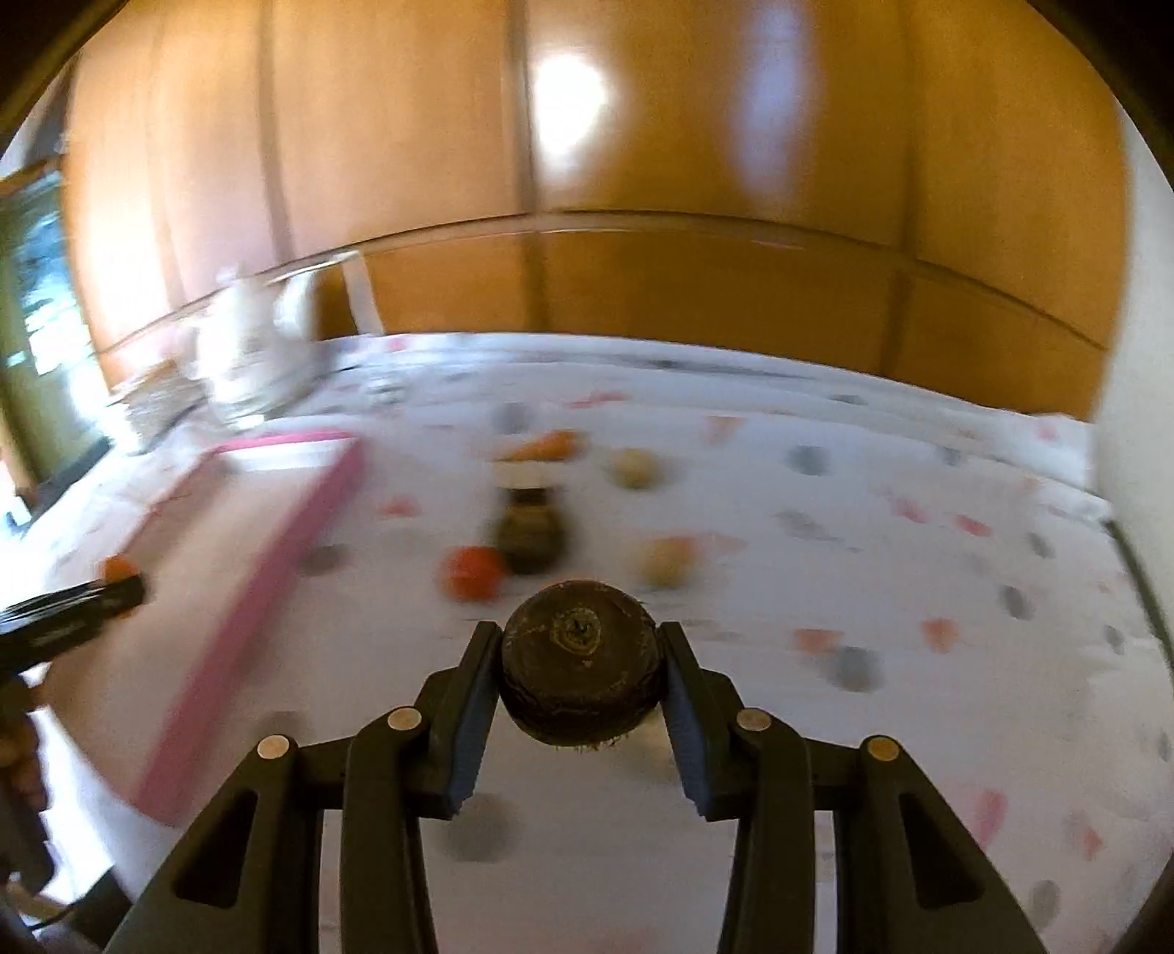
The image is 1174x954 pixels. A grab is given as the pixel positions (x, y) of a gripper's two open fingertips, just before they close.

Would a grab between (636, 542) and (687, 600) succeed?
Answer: Yes

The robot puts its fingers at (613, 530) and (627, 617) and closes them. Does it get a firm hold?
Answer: No

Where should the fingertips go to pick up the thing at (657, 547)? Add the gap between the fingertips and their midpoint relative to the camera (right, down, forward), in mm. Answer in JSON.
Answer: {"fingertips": [[623, 562], [701, 574]], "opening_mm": 42, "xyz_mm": [45, 30, 236]}

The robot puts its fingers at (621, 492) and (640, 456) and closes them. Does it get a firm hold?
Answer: Yes

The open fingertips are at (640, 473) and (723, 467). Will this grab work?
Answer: No

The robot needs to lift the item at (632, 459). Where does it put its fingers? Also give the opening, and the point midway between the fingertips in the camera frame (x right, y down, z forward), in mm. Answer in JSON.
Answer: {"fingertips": [[598, 467], [672, 479]], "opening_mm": 51, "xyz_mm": [39, -26, 301]}

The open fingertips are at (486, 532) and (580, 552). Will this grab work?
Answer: Yes

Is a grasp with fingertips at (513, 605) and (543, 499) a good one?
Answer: No

